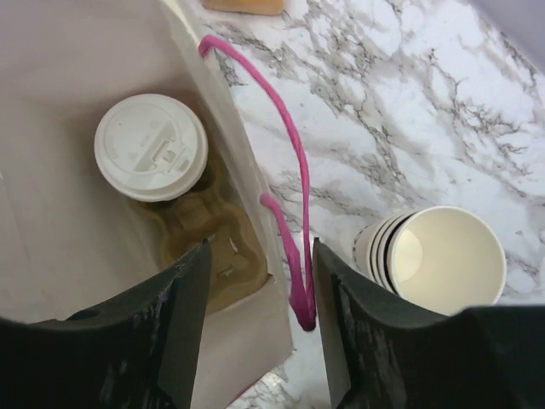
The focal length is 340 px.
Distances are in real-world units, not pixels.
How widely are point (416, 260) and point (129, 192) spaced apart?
28.6cm

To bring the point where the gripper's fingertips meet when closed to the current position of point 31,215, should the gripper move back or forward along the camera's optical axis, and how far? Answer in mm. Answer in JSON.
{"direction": "forward", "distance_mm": 63}

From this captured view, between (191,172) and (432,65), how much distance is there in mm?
342

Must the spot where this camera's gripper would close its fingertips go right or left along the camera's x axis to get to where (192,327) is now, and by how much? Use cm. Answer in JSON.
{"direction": "left", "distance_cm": 2.1}

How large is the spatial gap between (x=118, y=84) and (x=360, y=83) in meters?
0.285

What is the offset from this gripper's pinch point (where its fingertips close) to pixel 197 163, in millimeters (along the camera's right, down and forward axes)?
(-57, -55, 127)

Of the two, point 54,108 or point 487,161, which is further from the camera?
point 487,161

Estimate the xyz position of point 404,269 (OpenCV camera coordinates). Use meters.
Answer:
(0.136, 0.066, 0.348)

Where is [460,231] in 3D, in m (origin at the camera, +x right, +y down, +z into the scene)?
(0.151, 0.020, 0.271)

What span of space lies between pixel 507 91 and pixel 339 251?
298mm

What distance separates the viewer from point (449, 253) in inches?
11.90

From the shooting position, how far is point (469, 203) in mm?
413

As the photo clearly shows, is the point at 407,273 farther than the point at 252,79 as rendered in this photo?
No

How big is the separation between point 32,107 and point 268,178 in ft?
0.803

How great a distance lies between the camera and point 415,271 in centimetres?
34.8

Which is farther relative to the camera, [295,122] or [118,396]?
[295,122]

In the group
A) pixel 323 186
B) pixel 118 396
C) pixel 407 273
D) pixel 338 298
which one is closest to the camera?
pixel 118 396

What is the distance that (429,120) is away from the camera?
417 millimetres

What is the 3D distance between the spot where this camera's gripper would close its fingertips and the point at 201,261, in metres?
0.031

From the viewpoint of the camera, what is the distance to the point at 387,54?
0.421 m

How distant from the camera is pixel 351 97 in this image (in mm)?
417

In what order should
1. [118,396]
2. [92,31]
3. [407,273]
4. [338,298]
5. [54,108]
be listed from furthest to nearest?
[407,273] > [54,108] > [92,31] > [338,298] > [118,396]

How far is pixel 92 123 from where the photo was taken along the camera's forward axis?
0.925ft

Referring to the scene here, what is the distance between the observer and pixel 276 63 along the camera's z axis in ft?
1.371

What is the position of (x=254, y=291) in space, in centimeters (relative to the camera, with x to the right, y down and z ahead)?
(-2.2, 9.0, 35.4)

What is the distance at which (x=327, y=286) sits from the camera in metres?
0.103

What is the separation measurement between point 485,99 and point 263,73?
0.931 feet
